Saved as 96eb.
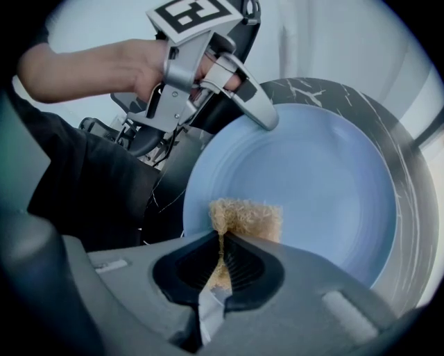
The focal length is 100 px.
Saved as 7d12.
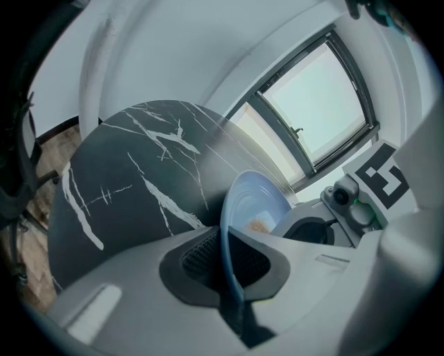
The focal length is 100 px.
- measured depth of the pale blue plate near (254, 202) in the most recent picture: 18 centimeters
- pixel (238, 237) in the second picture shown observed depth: 9 centimeters
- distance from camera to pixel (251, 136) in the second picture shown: 80 centimeters
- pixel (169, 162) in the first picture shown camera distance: 19 centimeters
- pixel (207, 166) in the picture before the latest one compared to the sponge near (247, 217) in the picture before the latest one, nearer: the sponge near (247, 217) in the picture before the latest one
